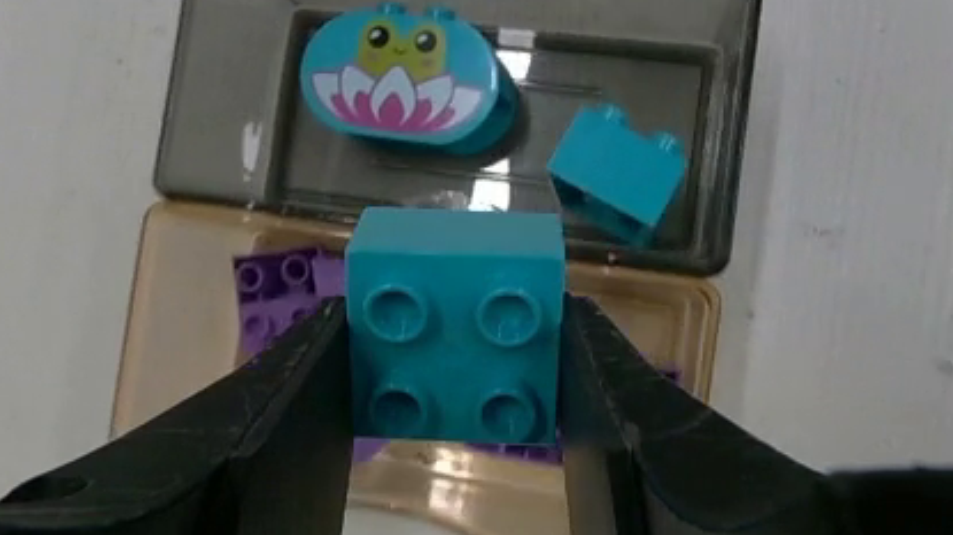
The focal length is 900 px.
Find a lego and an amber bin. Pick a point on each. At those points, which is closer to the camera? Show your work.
Lego: pixel (616, 175), depth ≈ 22.9 cm
Amber bin: pixel (499, 501), depth ≈ 29.4 cm
Depths: 22.9 < 29.4
Answer: lego
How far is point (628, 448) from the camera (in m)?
0.08
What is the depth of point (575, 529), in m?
0.12
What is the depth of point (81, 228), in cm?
32.7
